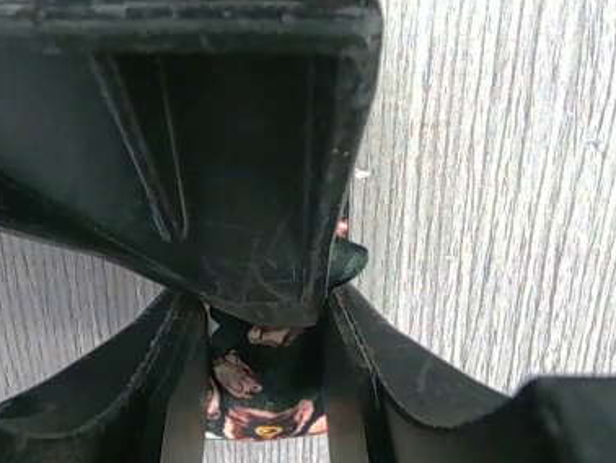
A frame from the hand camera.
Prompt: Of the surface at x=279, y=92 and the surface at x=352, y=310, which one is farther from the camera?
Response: The surface at x=352, y=310.

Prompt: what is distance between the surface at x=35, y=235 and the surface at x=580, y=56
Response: 0.120m.

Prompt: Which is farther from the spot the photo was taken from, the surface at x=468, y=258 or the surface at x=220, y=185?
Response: The surface at x=468, y=258.

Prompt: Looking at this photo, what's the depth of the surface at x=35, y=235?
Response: 0.088m.

